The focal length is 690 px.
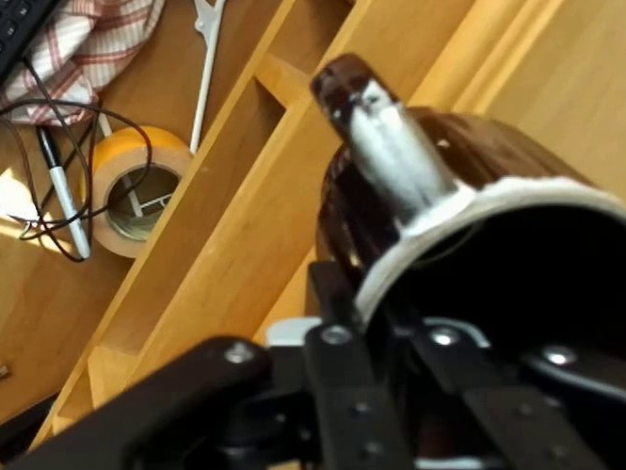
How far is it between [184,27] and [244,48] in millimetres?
61

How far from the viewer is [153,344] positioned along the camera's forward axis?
0.337m

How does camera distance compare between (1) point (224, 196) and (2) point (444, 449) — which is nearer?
(2) point (444, 449)

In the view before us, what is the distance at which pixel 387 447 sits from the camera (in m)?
0.092

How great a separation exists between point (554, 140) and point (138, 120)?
0.451 m

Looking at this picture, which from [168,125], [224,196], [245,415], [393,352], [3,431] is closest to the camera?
[245,415]

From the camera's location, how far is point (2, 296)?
0.674m

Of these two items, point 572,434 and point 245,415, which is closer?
point 572,434

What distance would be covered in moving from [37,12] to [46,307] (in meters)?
0.318

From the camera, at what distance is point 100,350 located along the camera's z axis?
21.91 inches

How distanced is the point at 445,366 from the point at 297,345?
2.9 centimetres

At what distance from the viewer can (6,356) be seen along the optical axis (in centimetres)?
71.0

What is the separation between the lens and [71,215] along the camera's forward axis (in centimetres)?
59.2

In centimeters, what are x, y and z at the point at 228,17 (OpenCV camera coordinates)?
(-7.8, -19.9, 62.7)

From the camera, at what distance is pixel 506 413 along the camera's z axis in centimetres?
10.2

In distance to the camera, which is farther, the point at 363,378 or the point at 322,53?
the point at 322,53

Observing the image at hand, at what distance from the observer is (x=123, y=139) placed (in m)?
0.604

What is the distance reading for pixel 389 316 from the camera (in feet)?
0.472

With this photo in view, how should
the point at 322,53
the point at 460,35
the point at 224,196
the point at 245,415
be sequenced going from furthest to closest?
the point at 224,196, the point at 322,53, the point at 460,35, the point at 245,415

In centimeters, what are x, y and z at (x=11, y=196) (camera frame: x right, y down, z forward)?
(-28.7, -3.7, 62.8)

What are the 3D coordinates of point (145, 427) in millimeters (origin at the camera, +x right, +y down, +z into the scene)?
(-24, 28, 97)

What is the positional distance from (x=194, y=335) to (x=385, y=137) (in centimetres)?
20.4

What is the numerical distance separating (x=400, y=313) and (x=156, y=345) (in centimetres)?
21.6
